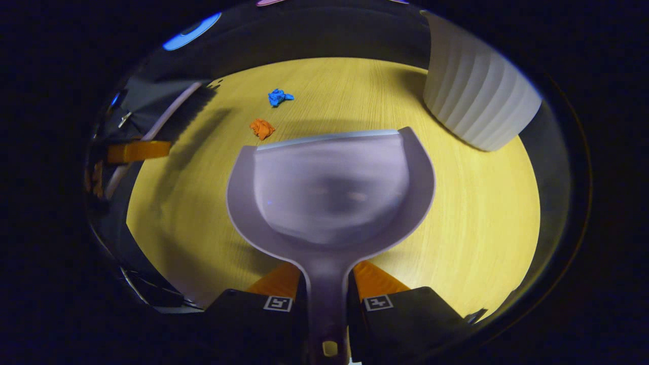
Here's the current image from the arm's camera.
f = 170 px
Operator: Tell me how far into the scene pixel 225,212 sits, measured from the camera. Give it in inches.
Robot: 6.8in
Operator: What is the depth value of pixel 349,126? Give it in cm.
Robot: 19.8cm
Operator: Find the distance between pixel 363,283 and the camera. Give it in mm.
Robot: 86mm
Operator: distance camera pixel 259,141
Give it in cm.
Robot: 20.8cm
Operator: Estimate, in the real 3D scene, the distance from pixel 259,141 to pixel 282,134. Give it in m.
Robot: 0.035m
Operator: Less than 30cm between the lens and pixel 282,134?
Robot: yes
